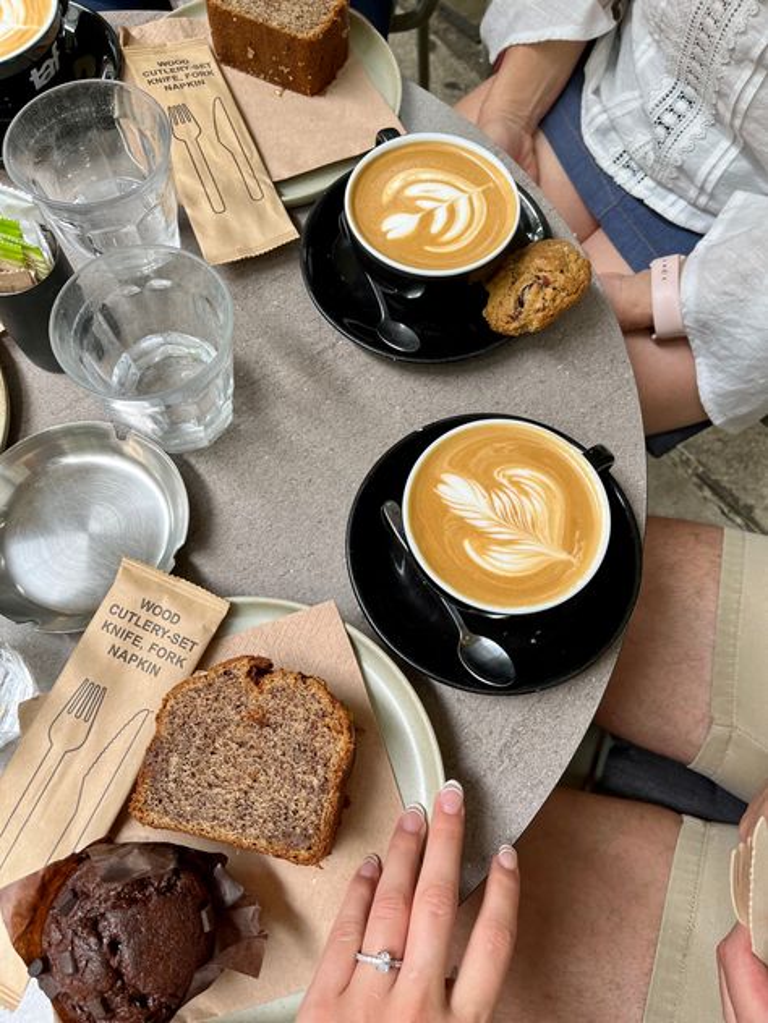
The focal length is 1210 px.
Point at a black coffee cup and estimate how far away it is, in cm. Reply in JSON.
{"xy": [423, 272], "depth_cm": 64.5}
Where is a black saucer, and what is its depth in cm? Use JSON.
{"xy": [519, 635], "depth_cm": 60.2}
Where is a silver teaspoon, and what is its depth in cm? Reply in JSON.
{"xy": [469, 641], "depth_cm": 60.1}
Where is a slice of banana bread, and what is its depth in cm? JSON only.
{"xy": [250, 759], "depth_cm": 58.4}
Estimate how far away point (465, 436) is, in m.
0.621
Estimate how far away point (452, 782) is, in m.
0.575
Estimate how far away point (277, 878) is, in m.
0.578
